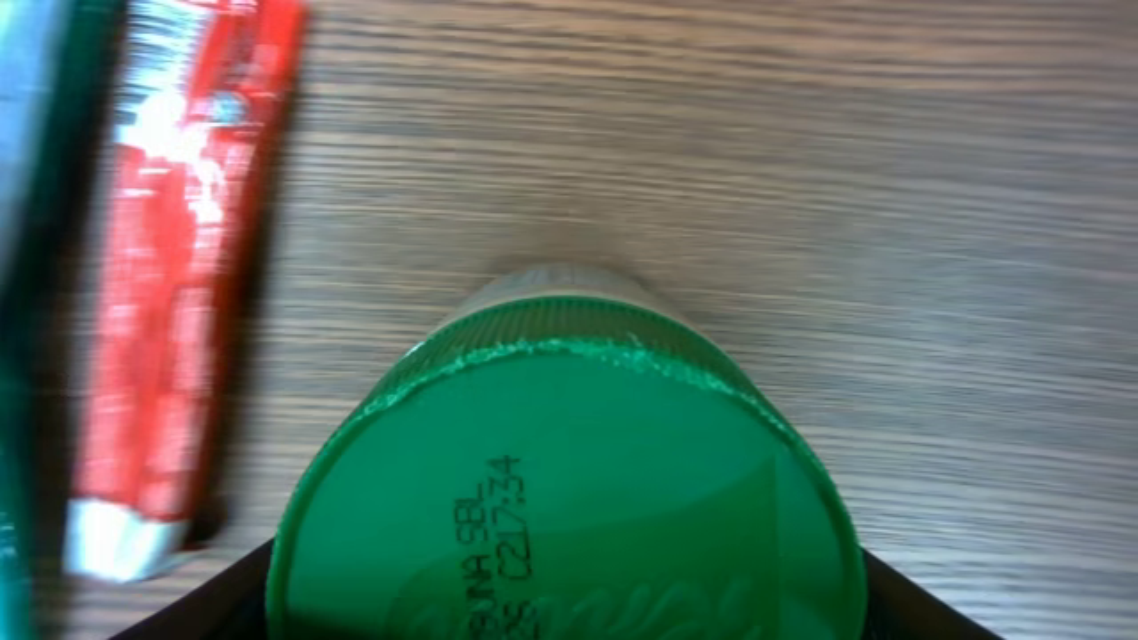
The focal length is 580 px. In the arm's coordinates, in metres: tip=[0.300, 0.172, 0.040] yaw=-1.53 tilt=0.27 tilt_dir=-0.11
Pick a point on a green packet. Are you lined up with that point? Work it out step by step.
Green packet: pixel (57, 32)
Going straight down, the gripper lands at: (555, 422)
Error right in the image ≈ -0.103 m
Error up in the image ≈ 0.089 m
Image right, in the arm's axes = (cos(yaw), sin(yaw)) = (cos(-1.53), sin(-1.53)) = (0.041, -0.999)
Image up, in the arm's axes = (-sin(yaw), cos(yaw)) = (0.999, 0.041)
Move = error right × image right + error up × image up = -0.103 × (0.041, -0.999) + 0.089 × (0.999, 0.041) = (0.085, 0.107) m
Target = tip + move = (0.300, 0.172) + (0.085, 0.107) = (0.385, 0.279) m
Length of the move = √(0.085² + 0.107²) = 0.137 m
Lined up (within 0.02 m)? 0.137 ≥ 0.02, so no
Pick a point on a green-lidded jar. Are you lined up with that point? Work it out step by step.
Green-lidded jar: pixel (566, 489)
Going straight down, the gripper lands at: (555, 422)
Error right in the image ≈ 0.000 m
Error up in the image ≈ 0.023 m (measured in the arm's xy plane; from this camera angle, the point appears below the landing spot)
Image right, in the arm's axes = (cos(yaw), sin(yaw)) = (cos(-1.53), sin(-1.53)) = (0.041, -0.999)
Image up, in the arm's axes = (-sin(yaw), cos(yaw)) = (0.999, 0.041)
Move = error right × image right + error up × image up = 0.000 × (0.041, -0.999) + 0.023 × (0.999, 0.041) = (0.023, 0.001) m
Target = tip + move = (0.300, 0.172) + (0.023, 0.001) = (0.323, 0.173) m
Length of the move = √(0.023² + 0.001²) = 0.023 m
Lined up (within 0.02 m)? 0.023 ≥ 0.02, so no
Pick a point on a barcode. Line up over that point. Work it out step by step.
Barcode: pixel (152, 68)
Going straight down, the gripper lands at: (555, 422)
Error right in the image ≈ -0.086 m
Error up in the image ≈ 0.083 m
Image right, in the arm's axes = (cos(yaw), sin(yaw)) = (cos(-1.53), sin(-1.53)) = (0.041, -0.999)
Image up, in the arm's axes = (-sin(yaw), cos(yaw)) = (0.999, 0.041)
Move = error right × image right + error up × image up = -0.086 × (0.041, -0.999) + 0.083 × (0.999, 0.041) = (0.079, 0.089) m
Target = tip + move = (0.300, 0.172) + (0.079, 0.089) = (0.379, 0.261) m
Length of the move = √(0.079² + 0.089²) = 0.119 m
Lined up already (within 0.02 m)? 0.119 ≥ 0.02, so no
